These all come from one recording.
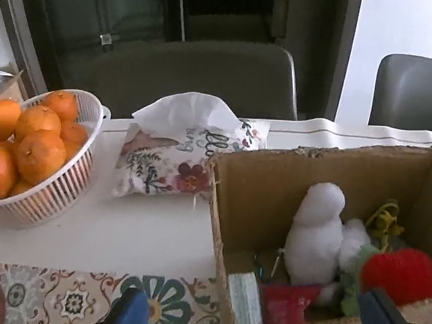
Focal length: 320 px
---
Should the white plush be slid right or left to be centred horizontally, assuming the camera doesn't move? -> left
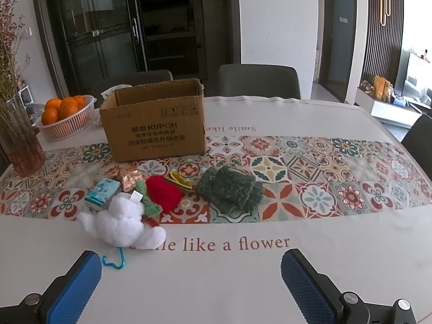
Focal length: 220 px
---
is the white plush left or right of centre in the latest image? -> left
